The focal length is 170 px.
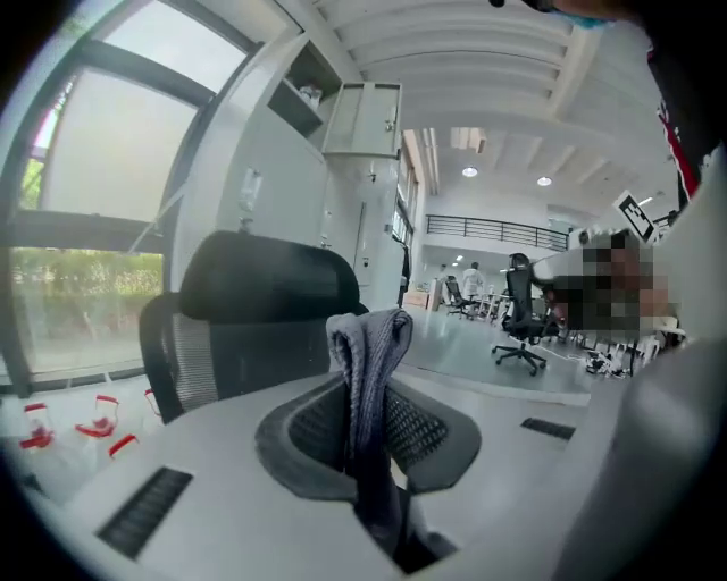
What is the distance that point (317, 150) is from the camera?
48.1 centimetres

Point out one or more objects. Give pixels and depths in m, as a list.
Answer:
- folded grey cloth (369, 356): 0.086 m

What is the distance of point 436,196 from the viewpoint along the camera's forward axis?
19.923 feet

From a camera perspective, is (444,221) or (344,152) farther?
(444,221)

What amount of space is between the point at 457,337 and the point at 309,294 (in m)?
2.842

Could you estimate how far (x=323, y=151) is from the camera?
505 millimetres

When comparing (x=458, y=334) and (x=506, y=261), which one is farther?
(x=506, y=261)

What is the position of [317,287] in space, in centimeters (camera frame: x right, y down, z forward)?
(-9.9, 0.0, 38.5)

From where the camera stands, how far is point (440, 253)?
20.482ft

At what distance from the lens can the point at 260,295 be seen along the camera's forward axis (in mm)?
308

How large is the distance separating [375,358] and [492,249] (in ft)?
24.363

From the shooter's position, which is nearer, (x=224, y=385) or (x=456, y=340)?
(x=224, y=385)

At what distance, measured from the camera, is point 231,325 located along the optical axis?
11.26 inches

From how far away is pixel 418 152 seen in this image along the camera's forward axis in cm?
431.4

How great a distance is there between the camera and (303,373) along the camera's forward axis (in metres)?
0.362

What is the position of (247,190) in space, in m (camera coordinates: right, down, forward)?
(-0.260, -0.223, 0.322)

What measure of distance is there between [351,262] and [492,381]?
1.609 meters

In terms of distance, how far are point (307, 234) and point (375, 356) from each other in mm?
521
